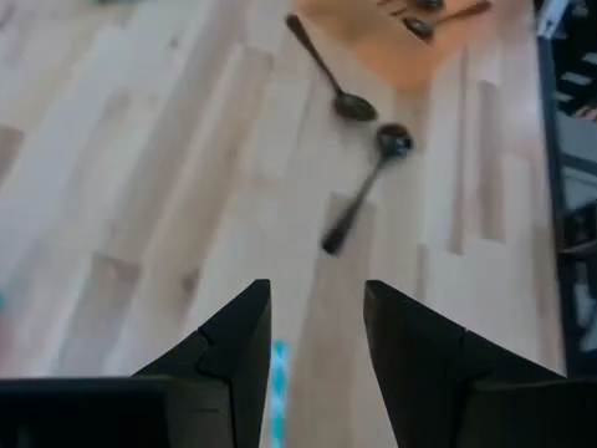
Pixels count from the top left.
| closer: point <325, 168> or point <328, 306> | point <328, 306> |
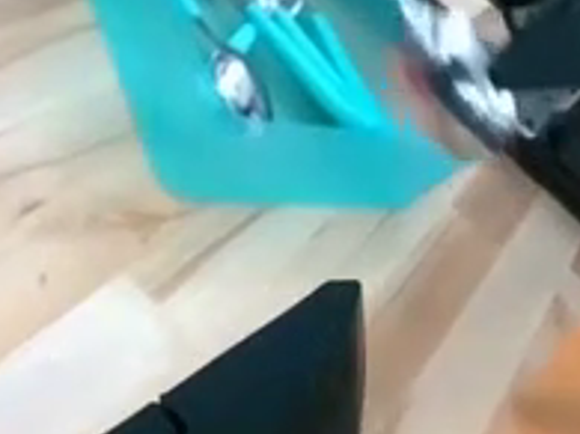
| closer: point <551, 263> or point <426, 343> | point <426, 343> |
